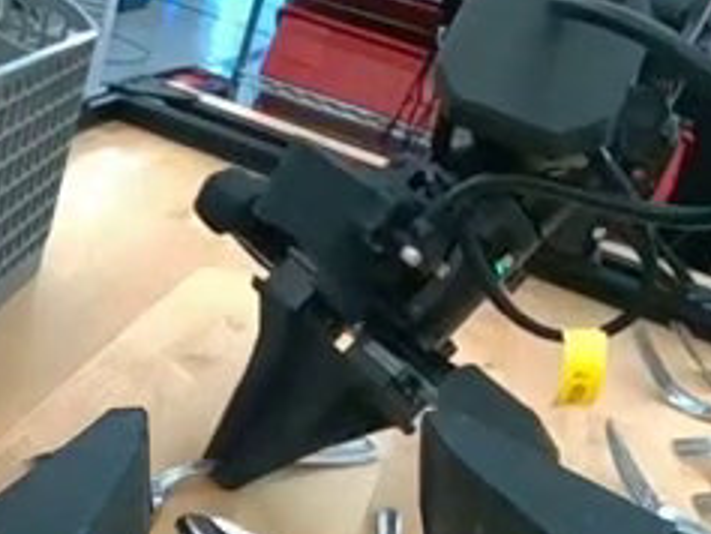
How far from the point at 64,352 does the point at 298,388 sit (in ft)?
0.419

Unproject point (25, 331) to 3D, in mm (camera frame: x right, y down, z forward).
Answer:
(-157, 31, 445)

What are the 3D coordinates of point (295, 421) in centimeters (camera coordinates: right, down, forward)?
(-2.5, 6.1, 38.3)

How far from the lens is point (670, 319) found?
2.492 ft

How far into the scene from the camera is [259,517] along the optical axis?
0.382 meters

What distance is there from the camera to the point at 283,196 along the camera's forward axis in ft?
1.201

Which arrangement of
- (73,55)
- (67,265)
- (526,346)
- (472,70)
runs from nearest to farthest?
(472,70) → (73,55) → (67,265) → (526,346)

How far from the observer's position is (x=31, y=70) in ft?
1.261

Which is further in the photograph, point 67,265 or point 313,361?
point 67,265

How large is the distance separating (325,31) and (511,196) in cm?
238.8

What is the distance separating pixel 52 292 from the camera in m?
0.488

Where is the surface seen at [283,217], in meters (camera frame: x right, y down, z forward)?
(-0.028, -0.018, 0.365)

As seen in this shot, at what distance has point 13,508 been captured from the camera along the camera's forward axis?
0.074m

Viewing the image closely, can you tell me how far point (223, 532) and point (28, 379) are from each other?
0.413 feet

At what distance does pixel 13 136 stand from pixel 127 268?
16.0 cm

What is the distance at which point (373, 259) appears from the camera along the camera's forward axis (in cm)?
35.3

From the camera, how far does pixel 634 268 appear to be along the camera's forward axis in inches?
30.77

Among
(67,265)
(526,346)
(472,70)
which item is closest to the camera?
(472,70)

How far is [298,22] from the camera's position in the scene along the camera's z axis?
2681 mm

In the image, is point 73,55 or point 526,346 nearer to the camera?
point 73,55

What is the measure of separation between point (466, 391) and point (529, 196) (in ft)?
0.246

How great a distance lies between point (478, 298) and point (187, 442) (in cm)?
13.8
